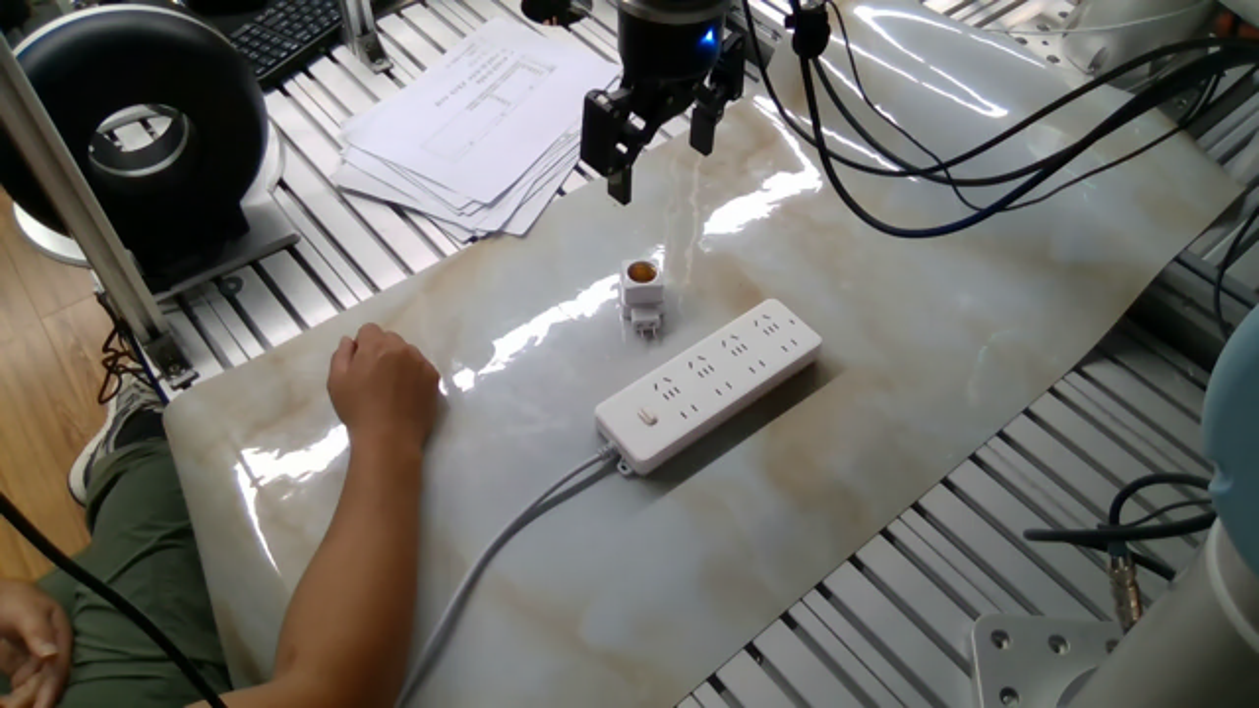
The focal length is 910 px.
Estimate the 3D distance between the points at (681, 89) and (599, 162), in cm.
8.4
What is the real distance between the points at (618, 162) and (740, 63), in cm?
12.8
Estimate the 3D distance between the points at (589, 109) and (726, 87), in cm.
13.8
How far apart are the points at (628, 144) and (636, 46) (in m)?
0.077
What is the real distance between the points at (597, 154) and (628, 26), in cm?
9.5
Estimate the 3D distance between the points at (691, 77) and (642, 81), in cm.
4.6
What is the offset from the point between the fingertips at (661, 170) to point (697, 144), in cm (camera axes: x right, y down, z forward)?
3.0, -2.5, 1.6
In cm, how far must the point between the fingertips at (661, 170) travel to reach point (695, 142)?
4.3
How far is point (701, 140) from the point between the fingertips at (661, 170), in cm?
4.3
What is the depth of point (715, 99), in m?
0.708
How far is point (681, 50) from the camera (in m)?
0.619
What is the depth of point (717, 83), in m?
0.736
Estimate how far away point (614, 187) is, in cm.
70.8
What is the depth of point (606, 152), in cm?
66.5
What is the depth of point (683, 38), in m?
0.613
